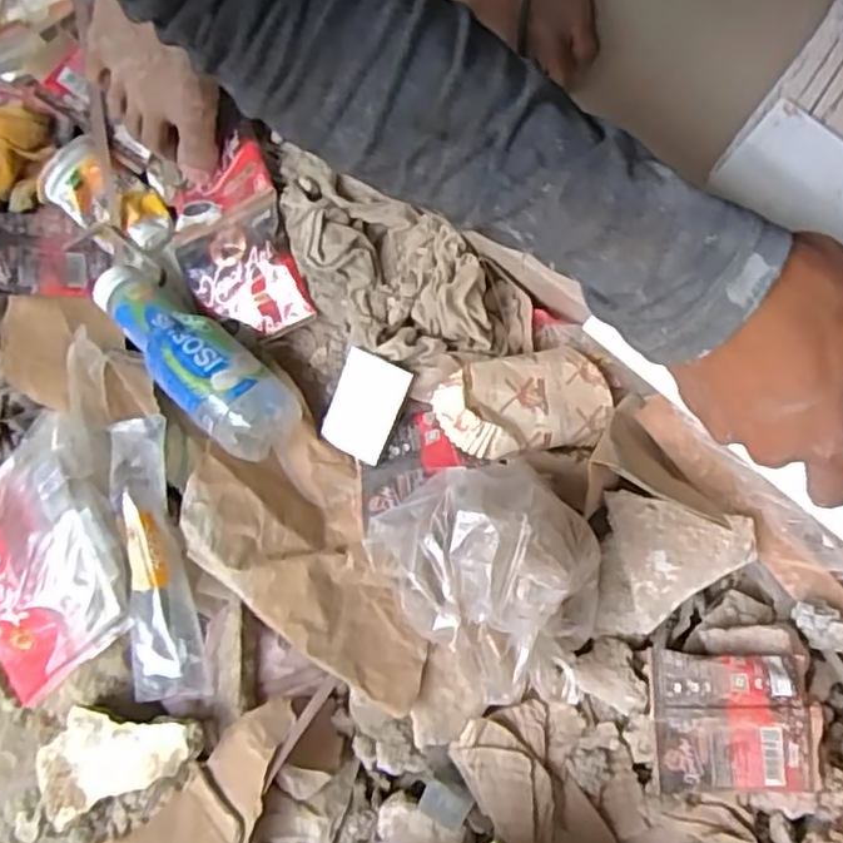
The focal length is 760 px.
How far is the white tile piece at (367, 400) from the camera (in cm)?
56.5
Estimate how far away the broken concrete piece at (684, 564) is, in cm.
56.2
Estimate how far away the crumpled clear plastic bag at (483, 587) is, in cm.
49.0
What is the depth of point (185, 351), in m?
0.53
